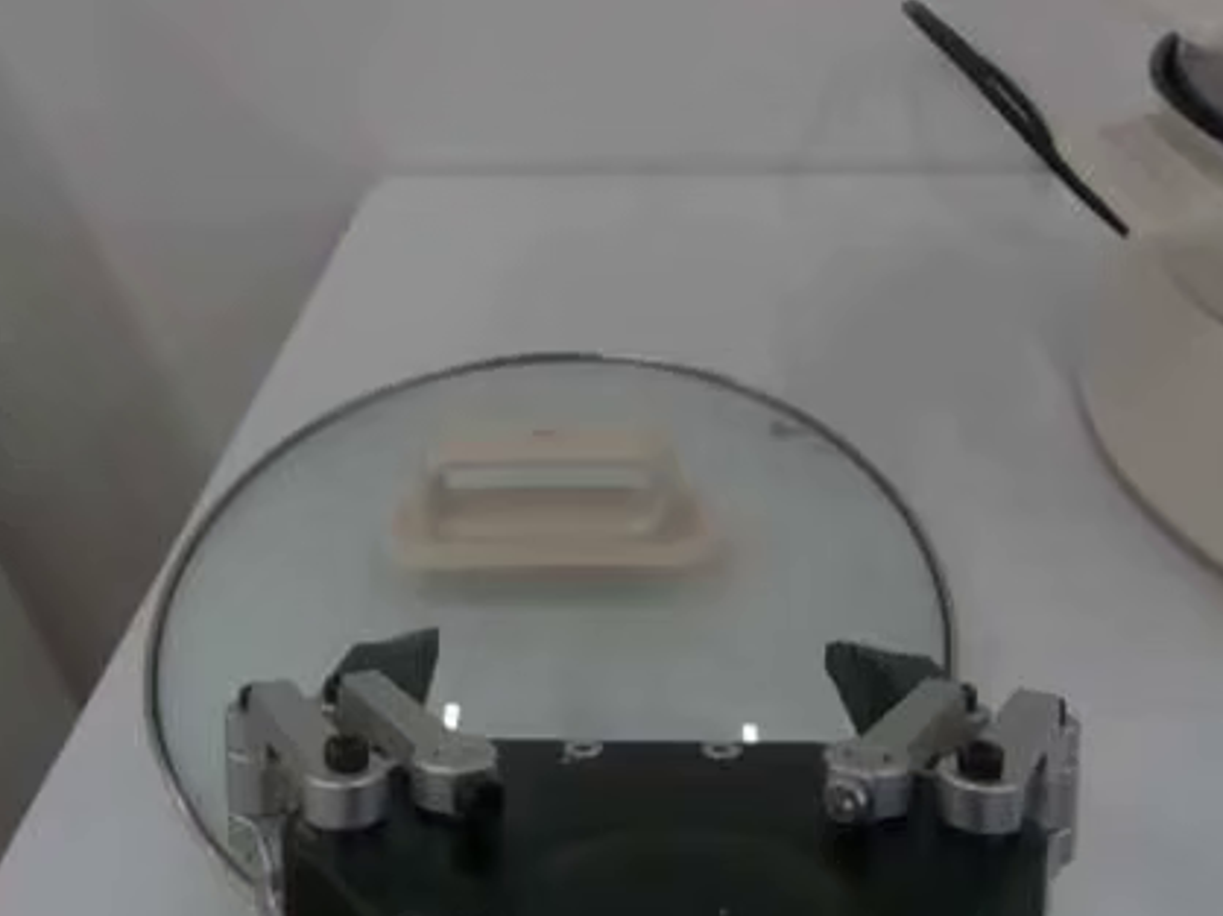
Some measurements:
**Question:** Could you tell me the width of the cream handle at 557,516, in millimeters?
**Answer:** roughly 47 mm

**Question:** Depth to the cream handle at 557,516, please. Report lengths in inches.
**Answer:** roughly 13.0 in

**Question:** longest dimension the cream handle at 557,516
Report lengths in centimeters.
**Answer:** roughly 10.5 cm

